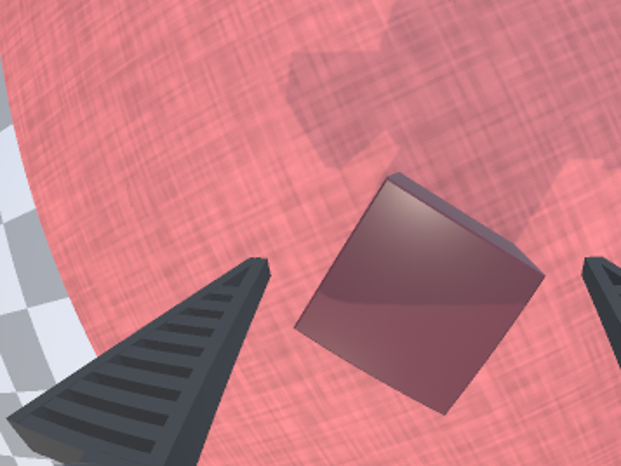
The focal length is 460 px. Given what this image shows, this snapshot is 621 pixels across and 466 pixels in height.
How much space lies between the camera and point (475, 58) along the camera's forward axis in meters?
0.126

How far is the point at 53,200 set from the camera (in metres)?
0.174

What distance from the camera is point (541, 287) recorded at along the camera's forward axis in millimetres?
132

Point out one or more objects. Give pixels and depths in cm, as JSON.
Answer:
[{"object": "block", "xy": [420, 294], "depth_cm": 10.0}]

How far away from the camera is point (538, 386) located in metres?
0.137

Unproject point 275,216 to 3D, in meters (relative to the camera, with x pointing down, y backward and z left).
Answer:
(-0.005, -0.149, 0.011)

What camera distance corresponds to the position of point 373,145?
0.138 metres

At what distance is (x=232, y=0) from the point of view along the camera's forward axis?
0.143 m

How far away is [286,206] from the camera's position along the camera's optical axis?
14.8cm

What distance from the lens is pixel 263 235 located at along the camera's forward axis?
15.1cm

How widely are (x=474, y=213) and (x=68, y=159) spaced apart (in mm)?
153

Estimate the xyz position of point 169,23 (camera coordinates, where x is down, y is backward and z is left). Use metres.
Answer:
(-0.071, -0.150, 0.053)
